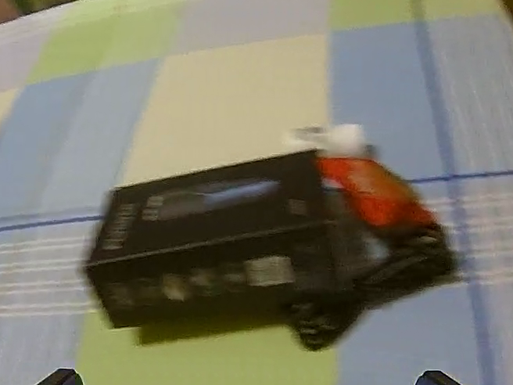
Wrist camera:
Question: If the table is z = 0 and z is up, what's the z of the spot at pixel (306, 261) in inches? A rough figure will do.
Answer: 2 inches.

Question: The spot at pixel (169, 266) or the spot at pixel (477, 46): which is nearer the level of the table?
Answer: The spot at pixel (477, 46).

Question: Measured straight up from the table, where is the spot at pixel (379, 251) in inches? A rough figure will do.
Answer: 1 inch.

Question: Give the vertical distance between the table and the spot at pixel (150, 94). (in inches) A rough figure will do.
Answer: 0 inches.

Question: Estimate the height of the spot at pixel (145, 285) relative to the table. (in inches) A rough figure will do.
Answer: 2 inches.

